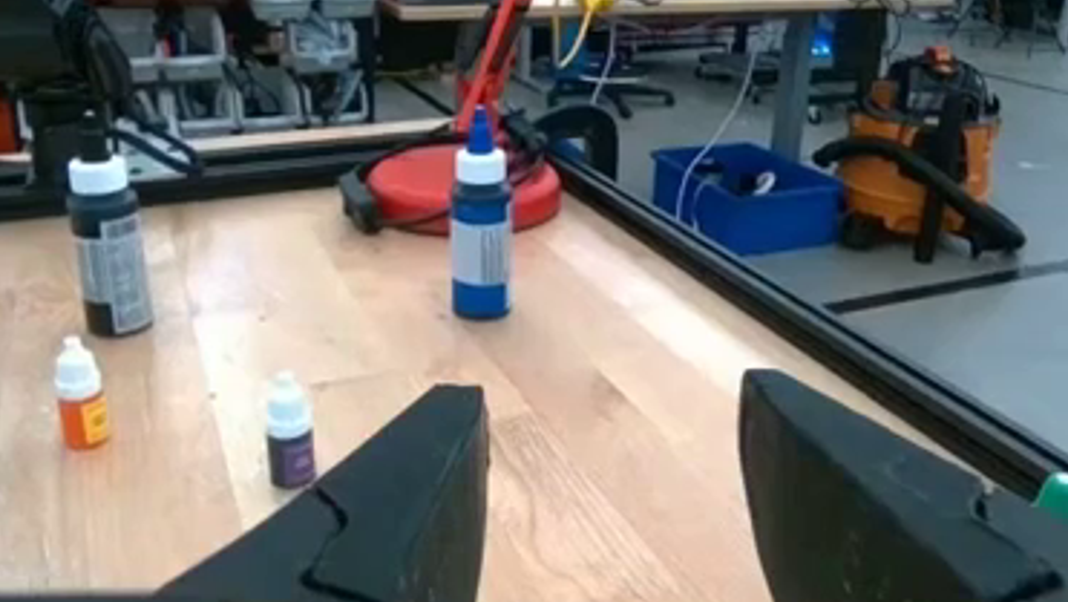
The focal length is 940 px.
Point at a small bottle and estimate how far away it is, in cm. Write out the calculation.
Location: (76, 370)
Opposite edges: (71, 337), (89, 448)
Size in pixels = √((89 - 71)² + (448 - 337)²) = 112 px
True size ≈ 5.0 cm
Distance from the camera = focal length · true size / size in pixels = 940 · 5.0 / 112 = 42.0 cm
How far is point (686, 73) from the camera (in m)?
4.49
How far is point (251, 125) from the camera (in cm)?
230.3
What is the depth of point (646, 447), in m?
0.42
